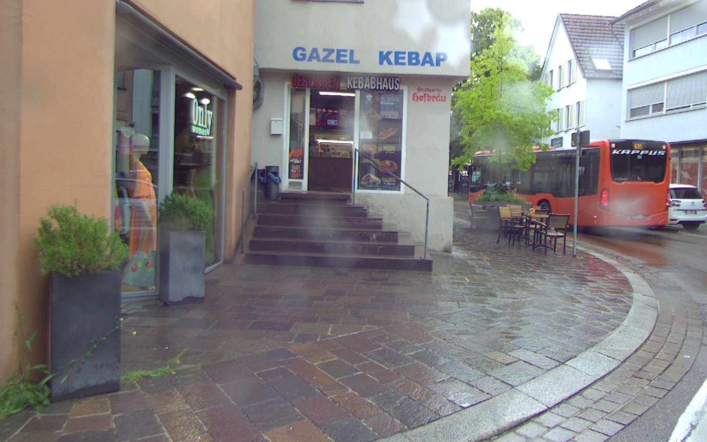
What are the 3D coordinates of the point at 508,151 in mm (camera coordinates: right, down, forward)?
(4718, -2019, 15171)

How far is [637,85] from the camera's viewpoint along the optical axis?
22501 millimetres

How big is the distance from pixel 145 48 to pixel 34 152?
242 cm

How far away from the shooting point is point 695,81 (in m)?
19.2

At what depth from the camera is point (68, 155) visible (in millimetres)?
3932

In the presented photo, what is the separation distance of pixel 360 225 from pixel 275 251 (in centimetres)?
155

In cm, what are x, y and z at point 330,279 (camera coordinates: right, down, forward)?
(-38, 90, 837)

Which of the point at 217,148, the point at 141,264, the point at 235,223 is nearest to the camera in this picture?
the point at 141,264

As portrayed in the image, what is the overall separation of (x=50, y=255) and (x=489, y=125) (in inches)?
572

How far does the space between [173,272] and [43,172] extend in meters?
2.28

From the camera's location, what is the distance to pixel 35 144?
11.6 ft

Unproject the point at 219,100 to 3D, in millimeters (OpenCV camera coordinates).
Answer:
(-2127, -1835, 8113)

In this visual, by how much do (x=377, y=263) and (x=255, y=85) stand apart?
463 cm

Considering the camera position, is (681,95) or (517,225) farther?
(681,95)

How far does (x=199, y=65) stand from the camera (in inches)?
262

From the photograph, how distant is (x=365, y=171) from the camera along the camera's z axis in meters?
10.4

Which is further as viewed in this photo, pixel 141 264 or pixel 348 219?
pixel 348 219

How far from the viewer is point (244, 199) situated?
9.25m

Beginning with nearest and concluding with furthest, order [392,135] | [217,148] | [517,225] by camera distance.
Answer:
[217,148] < [392,135] < [517,225]

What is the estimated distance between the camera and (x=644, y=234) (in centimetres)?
1536

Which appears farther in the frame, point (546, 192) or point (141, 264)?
point (546, 192)

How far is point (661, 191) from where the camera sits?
15.6 m

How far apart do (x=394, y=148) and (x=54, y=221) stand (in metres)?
7.59
